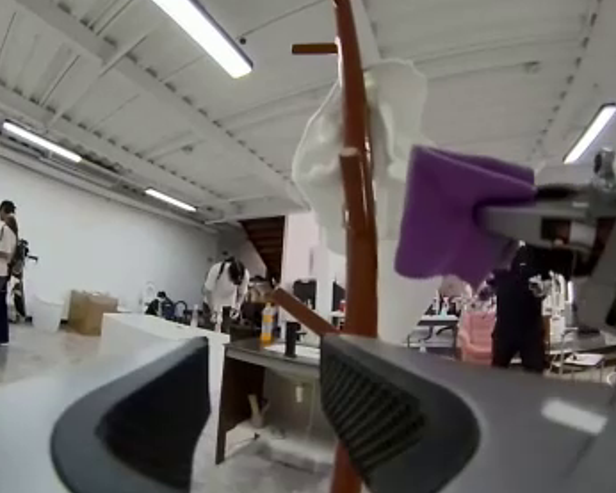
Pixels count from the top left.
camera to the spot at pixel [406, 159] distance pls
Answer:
32cm
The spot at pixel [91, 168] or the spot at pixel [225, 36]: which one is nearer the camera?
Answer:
the spot at pixel [225, 36]
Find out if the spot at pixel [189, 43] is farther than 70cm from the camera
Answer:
yes
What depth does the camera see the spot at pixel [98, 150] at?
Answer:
284cm
